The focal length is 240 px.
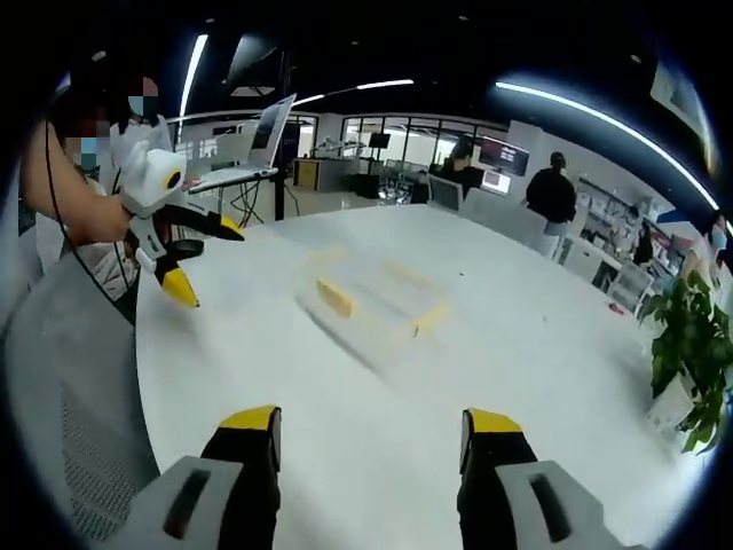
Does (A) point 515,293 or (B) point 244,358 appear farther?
(A) point 515,293

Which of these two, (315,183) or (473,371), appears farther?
(315,183)

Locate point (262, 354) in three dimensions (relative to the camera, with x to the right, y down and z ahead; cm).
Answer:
(-12.3, 7.0, 25.7)

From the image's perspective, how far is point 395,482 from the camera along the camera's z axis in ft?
0.51

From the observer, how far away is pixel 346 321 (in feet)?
1.06

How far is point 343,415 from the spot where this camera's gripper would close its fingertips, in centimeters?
10.8

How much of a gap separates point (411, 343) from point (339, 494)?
7.98 inches

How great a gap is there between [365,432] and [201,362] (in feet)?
0.67

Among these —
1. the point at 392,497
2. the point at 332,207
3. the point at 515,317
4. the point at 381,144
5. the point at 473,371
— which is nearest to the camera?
the point at 392,497

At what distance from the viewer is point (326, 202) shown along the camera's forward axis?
3.88m

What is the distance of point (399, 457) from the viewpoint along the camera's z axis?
0.582 feet

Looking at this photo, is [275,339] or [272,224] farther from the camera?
[272,224]

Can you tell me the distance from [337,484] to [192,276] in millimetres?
421

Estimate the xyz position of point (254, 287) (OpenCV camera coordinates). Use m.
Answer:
(-0.185, -0.012, 0.365)

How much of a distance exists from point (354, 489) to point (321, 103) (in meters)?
6.88

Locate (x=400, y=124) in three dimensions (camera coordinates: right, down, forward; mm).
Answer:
(725, -3852, 4448)

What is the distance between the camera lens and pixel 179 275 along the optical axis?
0.651 ft

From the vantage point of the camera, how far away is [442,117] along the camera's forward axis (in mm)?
3922

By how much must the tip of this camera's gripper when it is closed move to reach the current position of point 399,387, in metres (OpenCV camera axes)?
(0.022, 0.045, 0.116)

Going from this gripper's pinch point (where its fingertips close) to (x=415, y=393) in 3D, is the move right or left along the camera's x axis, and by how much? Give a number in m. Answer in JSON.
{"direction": "right", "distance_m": 0.039}

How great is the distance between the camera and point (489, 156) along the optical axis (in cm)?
303.8

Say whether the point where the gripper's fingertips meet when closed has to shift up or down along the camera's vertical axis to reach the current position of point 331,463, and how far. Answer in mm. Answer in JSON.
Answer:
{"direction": "down", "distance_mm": 88}

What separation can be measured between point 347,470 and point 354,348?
0.482 feet

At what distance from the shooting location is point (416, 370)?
0.873 ft

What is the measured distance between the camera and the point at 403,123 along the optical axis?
440.7cm

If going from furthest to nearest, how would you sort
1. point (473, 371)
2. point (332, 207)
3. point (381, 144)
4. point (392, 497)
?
point (381, 144), point (332, 207), point (473, 371), point (392, 497)

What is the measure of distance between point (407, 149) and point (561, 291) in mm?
5271
